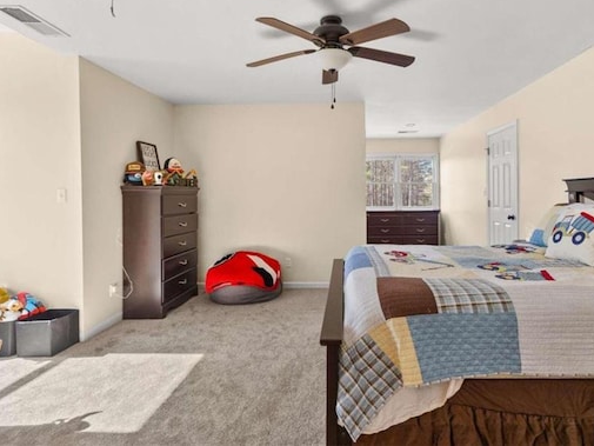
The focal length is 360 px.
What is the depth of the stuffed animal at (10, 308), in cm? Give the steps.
Edges: (0, 305), (23, 305)
Real size: about 17.6 cm
Size in pixels = 23 - 0 = 23 px
Depth = focal length * real size / size in pixels = 360 * 17.6 / 23 = 275.5 cm
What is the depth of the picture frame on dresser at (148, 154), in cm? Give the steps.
Edges: (145, 141), (150, 170)
Real size: about 31.5 cm
Size in pixels = sqrt((150 - 145)^2 + (170 - 141)^2) = 29 px
Depth = focal length * real size / size in pixels = 360 * 31.5 / 29 = 391.0 cm
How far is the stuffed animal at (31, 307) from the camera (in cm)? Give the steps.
Edges: (20, 309), (46, 309)
Real size: about 19.7 cm
Size in pixels = 46 - 20 = 26 px
Depth = focal length * real size / size in pixels = 360 * 19.7 / 26 = 272.8 cm
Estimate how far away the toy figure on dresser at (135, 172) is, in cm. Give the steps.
Edges: (134, 161), (134, 185)
Real size: about 23.1 cm
Size in pixels = 185 - 161 = 24 px
Depth = focal length * real size / size in pixels = 360 * 23.1 / 24 = 346.5 cm
